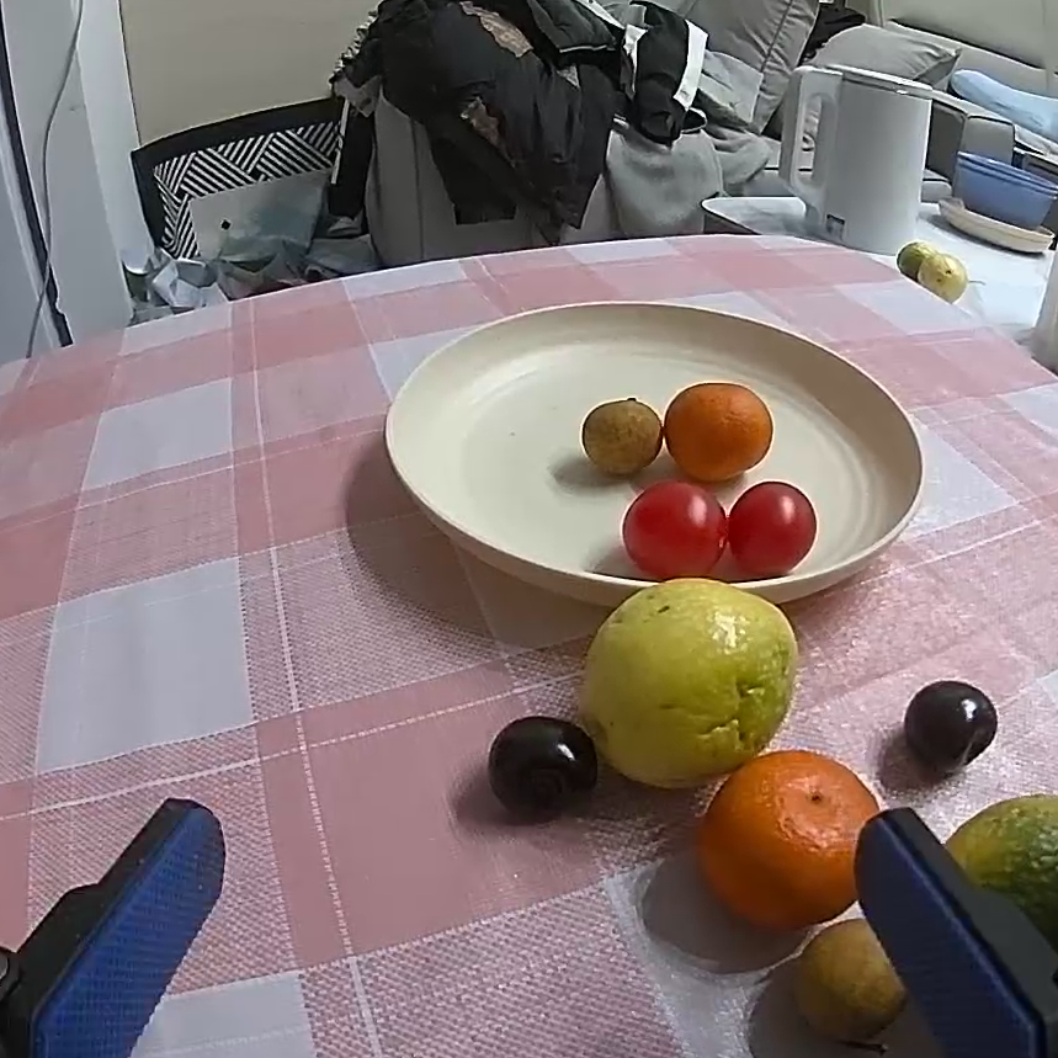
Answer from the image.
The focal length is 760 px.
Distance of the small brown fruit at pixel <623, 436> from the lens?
29.8 cm.
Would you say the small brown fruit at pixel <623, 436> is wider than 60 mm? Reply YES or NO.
NO.
